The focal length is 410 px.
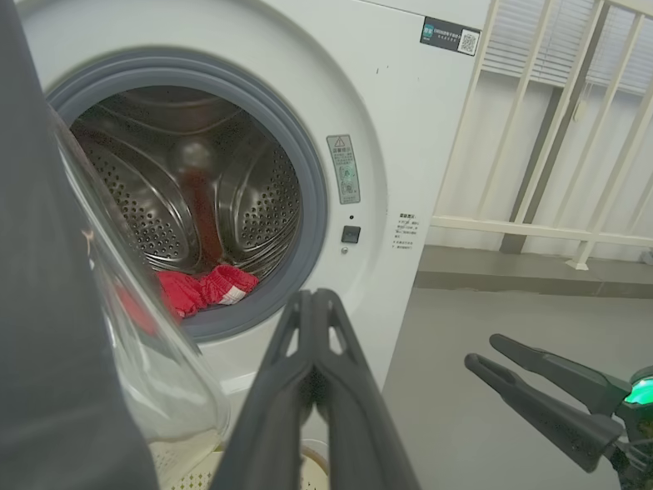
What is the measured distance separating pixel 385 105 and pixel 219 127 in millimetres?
379

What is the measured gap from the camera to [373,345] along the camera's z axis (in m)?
0.56

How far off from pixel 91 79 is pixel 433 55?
33.9 centimetres

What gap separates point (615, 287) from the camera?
1631mm

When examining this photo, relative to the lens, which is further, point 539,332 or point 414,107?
point 539,332

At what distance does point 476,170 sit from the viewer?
1575 millimetres

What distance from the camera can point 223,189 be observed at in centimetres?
77.8

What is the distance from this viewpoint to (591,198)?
165.3cm

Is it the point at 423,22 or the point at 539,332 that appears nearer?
the point at 423,22

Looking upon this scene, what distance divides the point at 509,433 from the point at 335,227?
2.239ft

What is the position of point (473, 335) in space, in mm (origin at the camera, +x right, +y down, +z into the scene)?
(437, 269, 1225)

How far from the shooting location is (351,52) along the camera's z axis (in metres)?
0.40

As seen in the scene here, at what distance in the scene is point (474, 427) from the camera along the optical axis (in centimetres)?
87.6

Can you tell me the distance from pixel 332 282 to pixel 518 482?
574 mm

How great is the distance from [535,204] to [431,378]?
1019 millimetres

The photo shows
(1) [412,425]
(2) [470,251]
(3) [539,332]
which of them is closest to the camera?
(1) [412,425]

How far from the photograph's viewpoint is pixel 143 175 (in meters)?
0.74

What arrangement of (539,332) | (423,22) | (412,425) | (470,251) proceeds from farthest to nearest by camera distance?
(470,251) → (539,332) → (412,425) → (423,22)

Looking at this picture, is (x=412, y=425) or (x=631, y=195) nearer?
(x=412, y=425)

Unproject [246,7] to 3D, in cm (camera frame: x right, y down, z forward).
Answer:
(-7.4, -22.0, 36.5)

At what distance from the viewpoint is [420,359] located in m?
1.08

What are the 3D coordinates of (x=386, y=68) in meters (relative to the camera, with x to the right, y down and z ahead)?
(0.062, -0.181, 0.412)

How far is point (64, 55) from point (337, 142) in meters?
0.28
